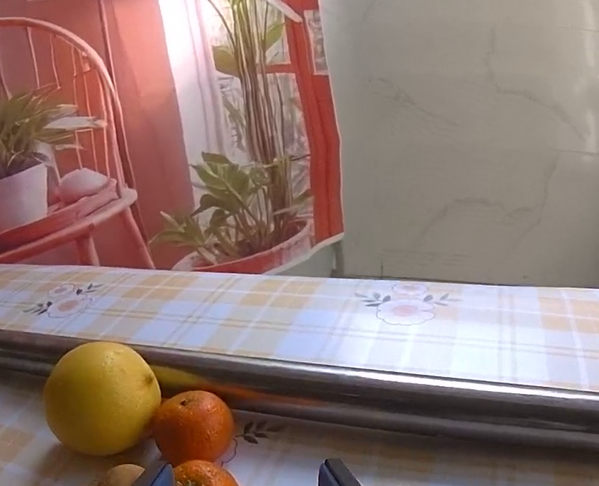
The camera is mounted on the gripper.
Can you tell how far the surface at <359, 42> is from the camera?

1215 mm.

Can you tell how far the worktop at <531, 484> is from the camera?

194 mm.

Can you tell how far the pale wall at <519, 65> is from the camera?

1134 mm.

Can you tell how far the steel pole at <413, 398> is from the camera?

224 mm.

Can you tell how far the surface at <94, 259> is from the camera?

846 mm.

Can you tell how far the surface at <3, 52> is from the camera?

676 mm.

